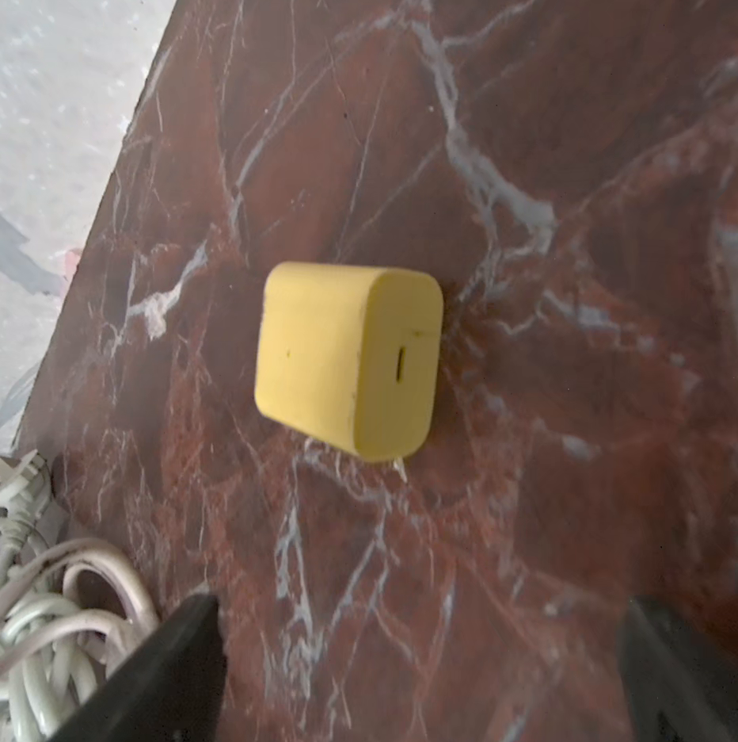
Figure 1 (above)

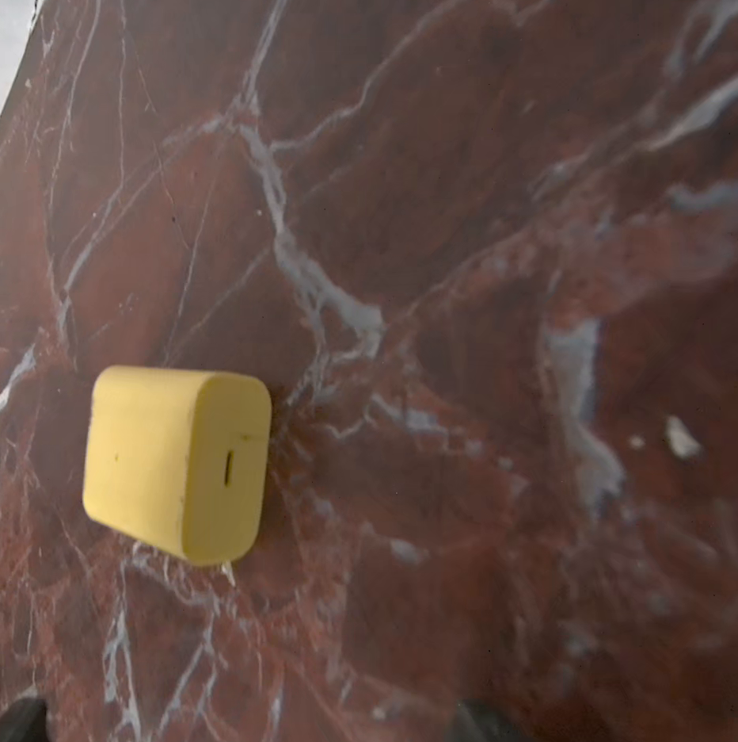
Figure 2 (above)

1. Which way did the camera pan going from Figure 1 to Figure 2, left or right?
right
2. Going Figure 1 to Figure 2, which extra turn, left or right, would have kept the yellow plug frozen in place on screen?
left
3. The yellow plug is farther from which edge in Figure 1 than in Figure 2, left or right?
left
